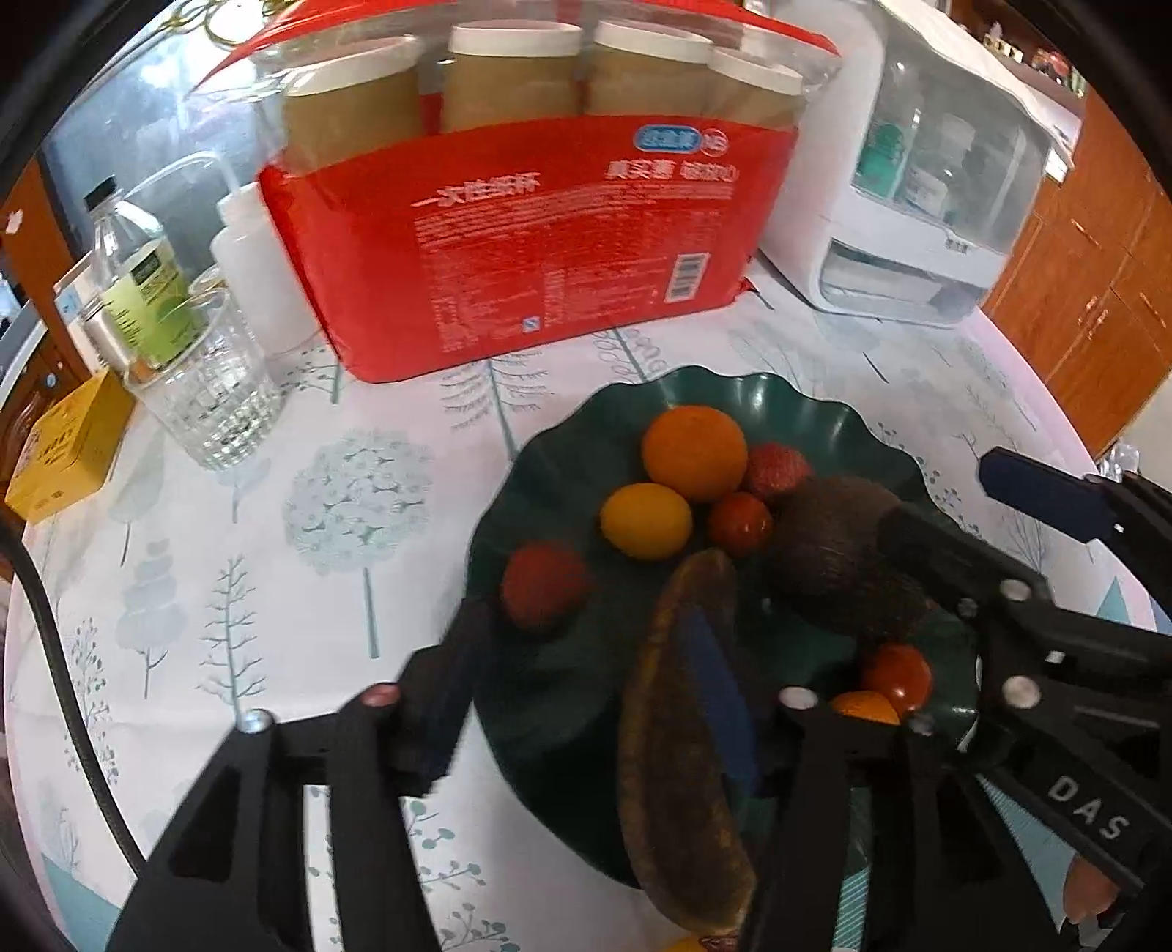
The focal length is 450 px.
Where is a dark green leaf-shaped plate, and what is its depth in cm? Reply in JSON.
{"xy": [547, 702], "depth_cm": 14.8}
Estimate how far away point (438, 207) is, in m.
0.155
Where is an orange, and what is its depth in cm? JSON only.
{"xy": [694, 447], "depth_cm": 18.3}
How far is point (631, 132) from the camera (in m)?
0.151
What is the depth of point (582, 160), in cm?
15.8
